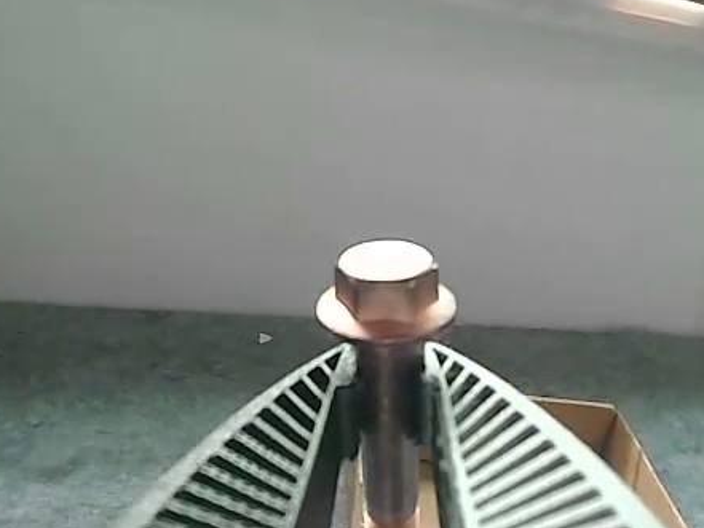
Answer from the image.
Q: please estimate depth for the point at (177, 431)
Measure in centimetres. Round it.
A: 42
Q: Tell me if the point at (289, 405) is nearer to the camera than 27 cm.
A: yes
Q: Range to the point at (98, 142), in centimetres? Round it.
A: 47
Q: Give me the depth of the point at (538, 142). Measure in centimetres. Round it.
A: 51
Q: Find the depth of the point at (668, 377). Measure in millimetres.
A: 552
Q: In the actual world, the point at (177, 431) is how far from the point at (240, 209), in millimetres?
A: 157
